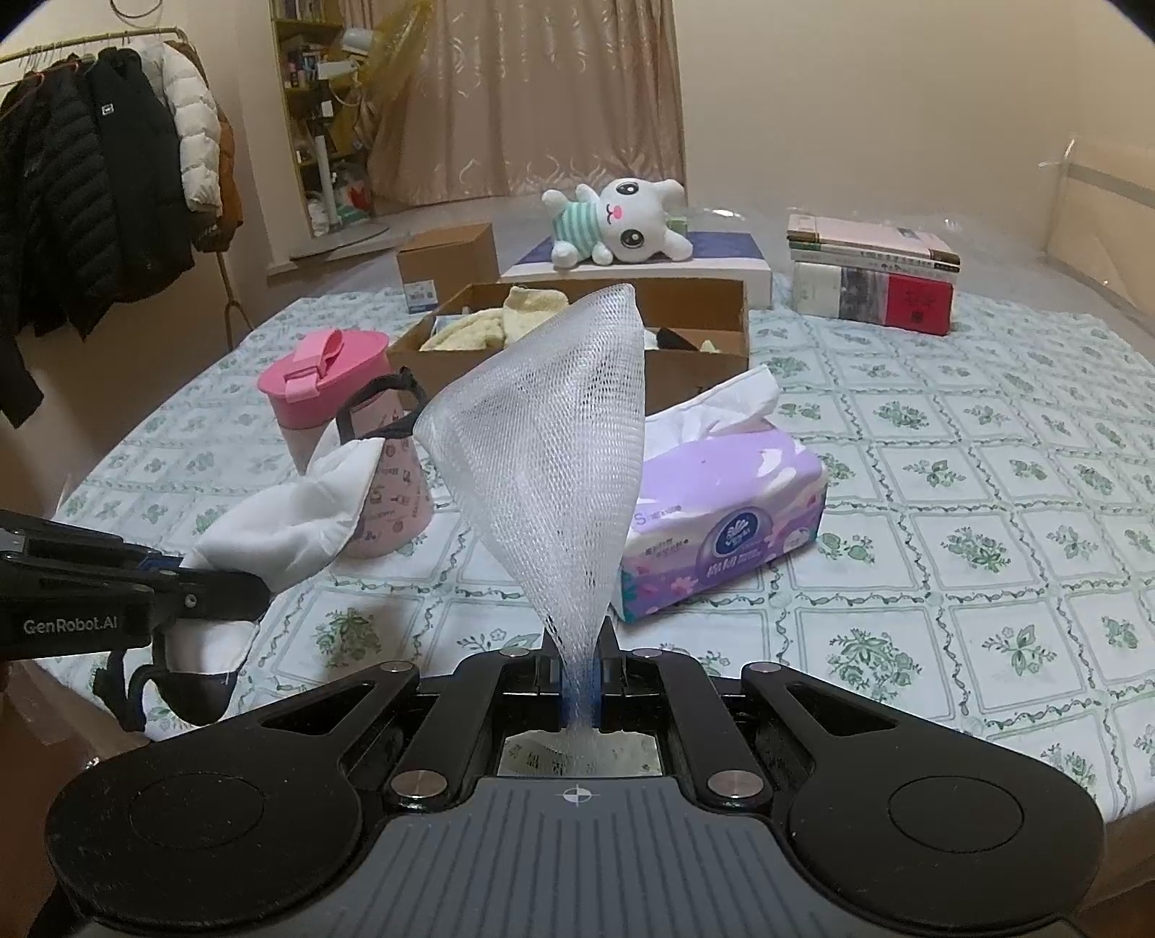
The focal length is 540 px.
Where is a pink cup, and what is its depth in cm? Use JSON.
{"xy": [330, 366], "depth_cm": 29.2}
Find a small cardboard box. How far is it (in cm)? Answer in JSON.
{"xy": [699, 311], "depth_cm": 58.0}
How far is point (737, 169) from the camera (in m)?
1.233
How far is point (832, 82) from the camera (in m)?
1.004
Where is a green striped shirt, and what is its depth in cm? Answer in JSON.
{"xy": [575, 226], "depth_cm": 63.9}
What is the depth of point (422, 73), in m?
1.704
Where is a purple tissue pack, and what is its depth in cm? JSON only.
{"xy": [731, 503], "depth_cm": 26.4}
